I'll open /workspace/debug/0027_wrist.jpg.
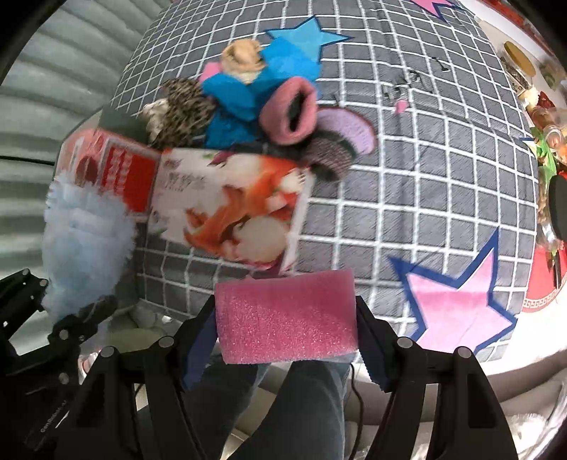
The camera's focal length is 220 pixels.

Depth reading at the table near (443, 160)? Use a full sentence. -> Relative to the camera, the table near (443, 160) sits at a depth of 18.3 cm.
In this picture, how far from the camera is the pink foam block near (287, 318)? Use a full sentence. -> The depth of the pink foam block near (287, 318) is 9.5 cm.
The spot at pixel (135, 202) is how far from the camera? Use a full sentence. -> In camera coordinates, the spot at pixel (135, 202) has a depth of 17.3 cm.
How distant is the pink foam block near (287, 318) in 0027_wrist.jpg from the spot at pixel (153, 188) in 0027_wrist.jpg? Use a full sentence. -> As the crow flies, the spot at pixel (153, 188) in 0027_wrist.jpg to the pink foam block near (287, 318) in 0027_wrist.jpg is 19.1 cm.
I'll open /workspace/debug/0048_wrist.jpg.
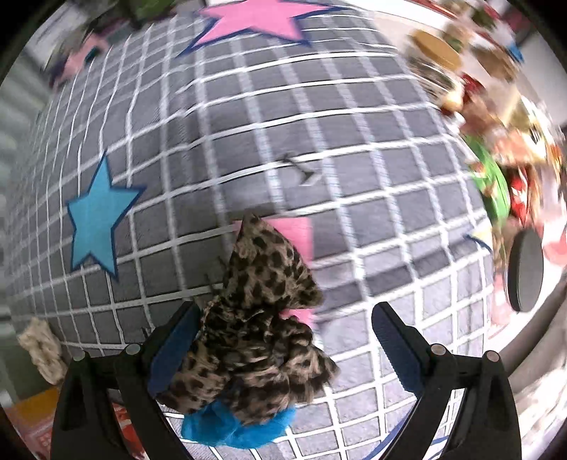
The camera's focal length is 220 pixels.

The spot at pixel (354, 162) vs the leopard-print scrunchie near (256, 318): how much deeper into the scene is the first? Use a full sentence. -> Along the optical axis, the spot at pixel (354, 162) is offset behind the leopard-print scrunchie near (256, 318) by 4.2 cm.
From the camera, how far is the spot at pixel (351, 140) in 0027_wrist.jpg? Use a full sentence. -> From the lens, the spot at pixel (351, 140) in 0027_wrist.jpg is about 16.6 cm away.
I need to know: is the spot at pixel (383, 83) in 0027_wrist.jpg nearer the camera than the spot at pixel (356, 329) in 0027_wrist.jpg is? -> No
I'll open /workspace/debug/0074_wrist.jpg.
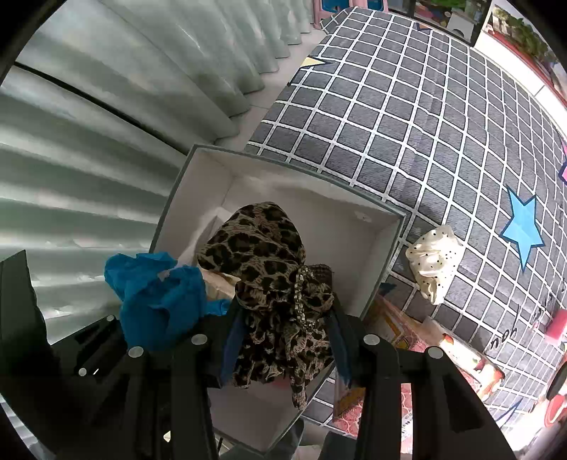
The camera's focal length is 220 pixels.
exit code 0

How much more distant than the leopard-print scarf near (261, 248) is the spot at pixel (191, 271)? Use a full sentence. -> Along the optical axis, the spot at pixel (191, 271) lies beyond the leopard-print scarf near (261, 248) by 4.1 cm.
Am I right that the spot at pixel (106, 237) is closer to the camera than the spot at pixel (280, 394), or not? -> No
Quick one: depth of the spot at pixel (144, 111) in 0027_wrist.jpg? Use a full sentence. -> From where the picture was taken, the spot at pixel (144, 111) in 0027_wrist.jpg is about 20.6 cm away.
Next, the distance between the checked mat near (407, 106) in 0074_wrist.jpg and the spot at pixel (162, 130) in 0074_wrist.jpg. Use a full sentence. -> The 3D distance between the checked mat near (407, 106) in 0074_wrist.jpg and the spot at pixel (162, 130) in 0074_wrist.jpg comes to 68.1 cm.
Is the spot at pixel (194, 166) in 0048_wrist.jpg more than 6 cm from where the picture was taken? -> Yes
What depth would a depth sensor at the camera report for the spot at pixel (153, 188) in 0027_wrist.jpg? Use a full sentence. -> The spot at pixel (153, 188) in 0027_wrist.jpg appears at a camera distance of 19.2 cm.
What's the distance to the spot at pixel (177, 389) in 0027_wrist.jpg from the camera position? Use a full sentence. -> Relative to the camera, the spot at pixel (177, 389) in 0027_wrist.jpg sits at a depth of 5.5 cm.
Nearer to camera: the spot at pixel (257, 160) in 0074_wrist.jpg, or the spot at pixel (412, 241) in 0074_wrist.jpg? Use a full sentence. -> Comparing the spot at pixel (257, 160) in 0074_wrist.jpg and the spot at pixel (412, 241) in 0074_wrist.jpg, the smaller distance from the camera belongs to the spot at pixel (257, 160) in 0074_wrist.jpg.
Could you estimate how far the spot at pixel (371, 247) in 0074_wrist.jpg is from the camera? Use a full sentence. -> The distance from the camera to the spot at pixel (371, 247) in 0074_wrist.jpg is 23.0 cm.
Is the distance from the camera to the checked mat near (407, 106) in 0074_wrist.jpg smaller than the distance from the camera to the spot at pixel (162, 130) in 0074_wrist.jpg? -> Yes
